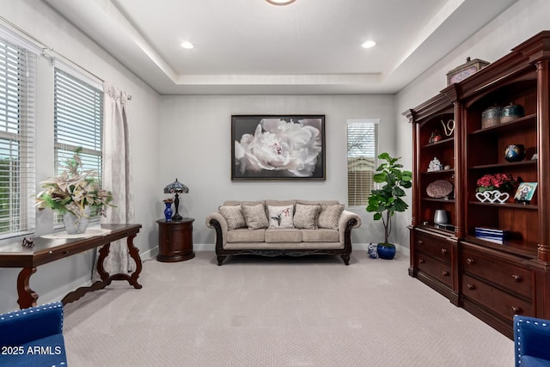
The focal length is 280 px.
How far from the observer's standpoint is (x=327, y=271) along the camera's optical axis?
385 centimetres

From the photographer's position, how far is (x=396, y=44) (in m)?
3.65

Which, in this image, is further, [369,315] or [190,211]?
[190,211]

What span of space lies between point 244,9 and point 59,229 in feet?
9.75

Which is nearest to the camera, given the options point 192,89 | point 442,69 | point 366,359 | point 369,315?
point 366,359

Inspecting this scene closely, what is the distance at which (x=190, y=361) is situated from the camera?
6.03ft

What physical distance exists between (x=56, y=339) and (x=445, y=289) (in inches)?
129

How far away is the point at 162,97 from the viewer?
5.19 m

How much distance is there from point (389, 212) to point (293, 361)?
3166 millimetres

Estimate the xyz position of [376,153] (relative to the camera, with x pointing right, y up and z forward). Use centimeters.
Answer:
(191, 56, 519)

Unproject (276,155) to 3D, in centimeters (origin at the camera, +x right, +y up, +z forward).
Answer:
(2, 52, 511)

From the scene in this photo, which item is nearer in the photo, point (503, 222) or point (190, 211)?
point (503, 222)

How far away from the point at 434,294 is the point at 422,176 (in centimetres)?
142

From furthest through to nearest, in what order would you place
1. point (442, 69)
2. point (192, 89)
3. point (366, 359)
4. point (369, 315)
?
point (192, 89)
point (442, 69)
point (369, 315)
point (366, 359)

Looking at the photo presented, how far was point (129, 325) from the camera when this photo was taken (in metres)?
2.32

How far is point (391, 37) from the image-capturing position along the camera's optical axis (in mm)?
3479

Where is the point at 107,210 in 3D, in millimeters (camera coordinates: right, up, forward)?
(-2056, -328, 3402)

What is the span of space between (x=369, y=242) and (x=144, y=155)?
13.9 feet

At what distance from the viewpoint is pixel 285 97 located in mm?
5195

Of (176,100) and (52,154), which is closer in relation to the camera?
(52,154)

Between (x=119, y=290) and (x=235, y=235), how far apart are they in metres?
1.62

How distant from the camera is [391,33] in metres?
3.38

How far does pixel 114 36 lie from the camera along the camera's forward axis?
3.16m
